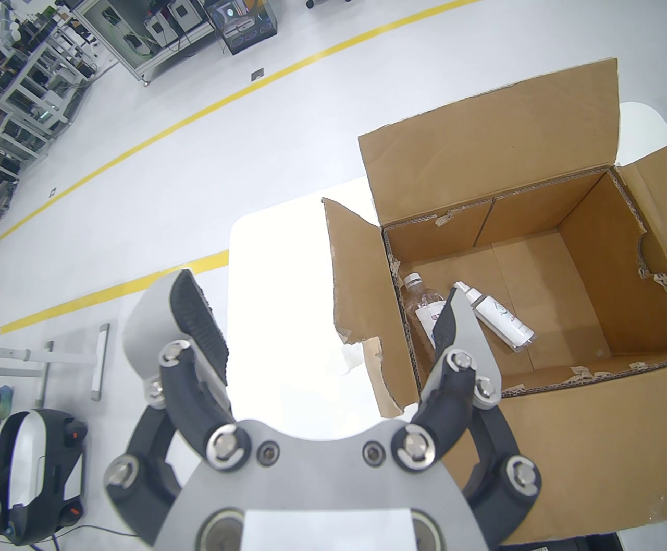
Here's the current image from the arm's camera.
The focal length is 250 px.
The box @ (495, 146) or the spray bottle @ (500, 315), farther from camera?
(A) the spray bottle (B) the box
A
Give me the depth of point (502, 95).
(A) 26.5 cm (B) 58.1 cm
A
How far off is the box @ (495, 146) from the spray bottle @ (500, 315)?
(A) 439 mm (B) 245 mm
B
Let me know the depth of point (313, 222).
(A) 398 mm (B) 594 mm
B
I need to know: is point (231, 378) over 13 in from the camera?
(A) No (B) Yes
B
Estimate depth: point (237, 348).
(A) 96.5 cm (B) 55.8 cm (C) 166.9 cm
B
